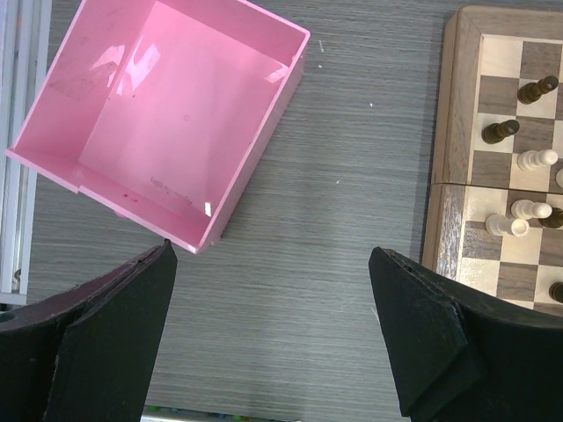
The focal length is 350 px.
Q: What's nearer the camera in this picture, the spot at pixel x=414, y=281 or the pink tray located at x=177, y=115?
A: spot at pixel x=414, y=281
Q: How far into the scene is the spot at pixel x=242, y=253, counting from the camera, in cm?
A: 30.3
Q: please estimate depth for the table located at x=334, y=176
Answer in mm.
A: 299
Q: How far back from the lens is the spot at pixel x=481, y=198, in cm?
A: 27.1
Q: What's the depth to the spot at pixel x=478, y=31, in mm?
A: 270
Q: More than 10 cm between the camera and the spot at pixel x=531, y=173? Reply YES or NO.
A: YES.
